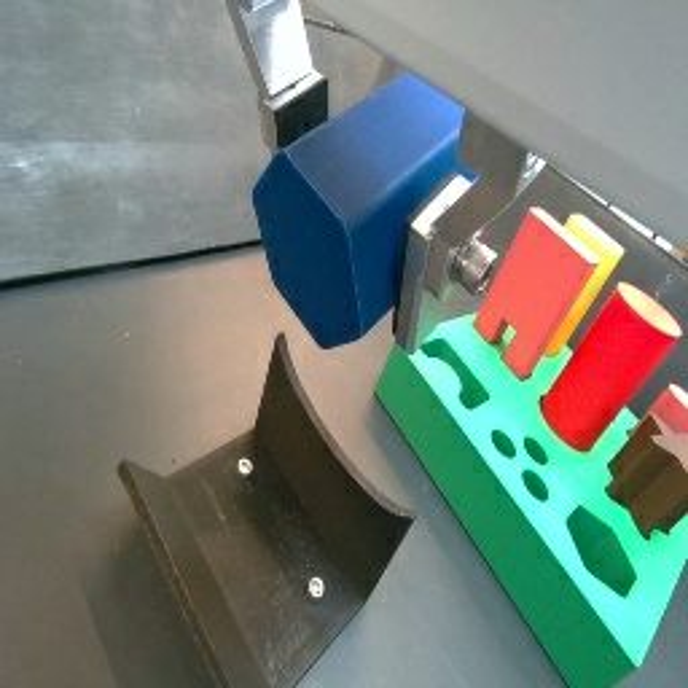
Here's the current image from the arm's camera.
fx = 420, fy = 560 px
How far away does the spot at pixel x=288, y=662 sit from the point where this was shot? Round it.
Roughly 22 cm from the viewpoint.

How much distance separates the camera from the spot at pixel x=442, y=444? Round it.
Depth: 34 cm.

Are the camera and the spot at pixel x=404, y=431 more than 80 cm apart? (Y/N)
N

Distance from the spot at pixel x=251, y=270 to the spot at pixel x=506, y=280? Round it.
They're about 25 cm apart.

